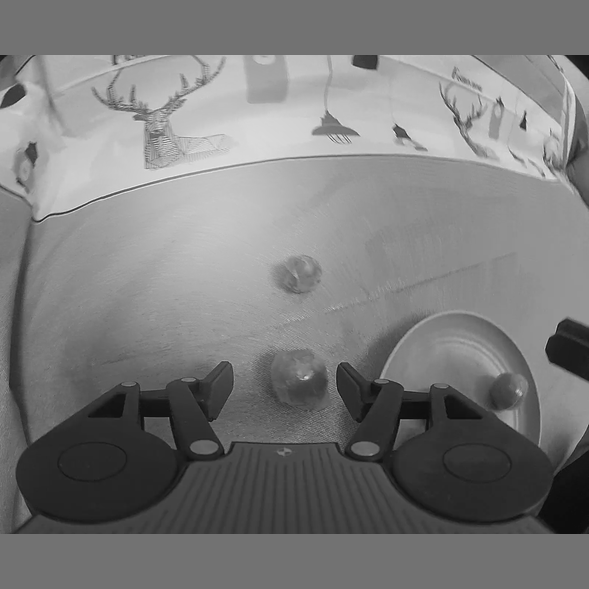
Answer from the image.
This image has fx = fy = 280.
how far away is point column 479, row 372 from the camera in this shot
about 208 mm
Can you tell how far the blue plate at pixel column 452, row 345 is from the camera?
about 215 mm
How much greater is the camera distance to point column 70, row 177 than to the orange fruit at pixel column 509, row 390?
about 82 mm
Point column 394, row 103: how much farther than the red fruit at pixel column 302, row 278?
about 161 mm
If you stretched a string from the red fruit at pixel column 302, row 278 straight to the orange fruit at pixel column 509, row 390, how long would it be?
about 214 mm
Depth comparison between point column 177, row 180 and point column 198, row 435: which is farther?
point column 177, row 180
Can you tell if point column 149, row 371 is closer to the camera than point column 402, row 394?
no
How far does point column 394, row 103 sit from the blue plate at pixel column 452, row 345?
about 436 mm
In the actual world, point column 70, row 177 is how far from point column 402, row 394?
about 431 mm
